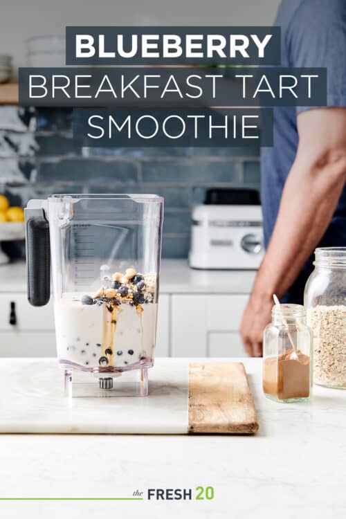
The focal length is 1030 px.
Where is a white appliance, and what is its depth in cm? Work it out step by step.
Location: (227, 231)
Opposite edges: (214, 268), (241, 189)
Apparent span = sqrt((241 - 214)^2 + (268 - 189)^2) = 83 px
Actual span: about 20.6 cm
Distance = focal length * actual span / apparent span = 1030 * 20.6 / 83 = 255.6 cm
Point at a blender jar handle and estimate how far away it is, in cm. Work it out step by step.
Location: (38, 258)
Opposite edges: (36, 210), (39, 306)
Apparent span = sqrt((39 - 36)^2 + (306 - 210)^2) = 96 px
Actual span: about 11.4 cm
Distance = focal length * actual span / apparent span = 1030 * 11.4 / 96 = 122.3 cm
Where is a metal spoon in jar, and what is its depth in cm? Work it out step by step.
Location: (285, 324)
Opposite edges: (274, 294), (297, 358)
Apparent span = sqrt((297 - 274)^2 + (358 - 294)^2) = 68 px
Actual span: about 7.8 cm
Distance = focal length * actual span / apparent span = 1030 * 7.8 / 68 = 118.1 cm
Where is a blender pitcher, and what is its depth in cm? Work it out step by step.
Location: (98, 286)
Opposite edges: (87, 194), (112, 395)
Apparent span = sqrt((112 - 87)^2 + (395 - 194)^2) = 203 px
Actual span: about 23.5 cm
Distance = focal length * actual span / apparent span = 1030 * 23.5 / 203 = 119.2 cm
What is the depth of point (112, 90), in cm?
263.4
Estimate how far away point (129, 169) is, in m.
2.818
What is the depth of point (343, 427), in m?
1.108
